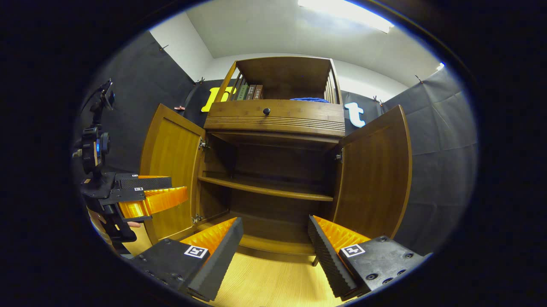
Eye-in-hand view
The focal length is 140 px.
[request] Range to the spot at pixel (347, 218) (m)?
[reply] About 0.298 m.
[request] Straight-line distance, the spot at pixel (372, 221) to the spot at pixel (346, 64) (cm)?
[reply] About 273.9 cm apart.
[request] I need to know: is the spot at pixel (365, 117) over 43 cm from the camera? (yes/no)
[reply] yes
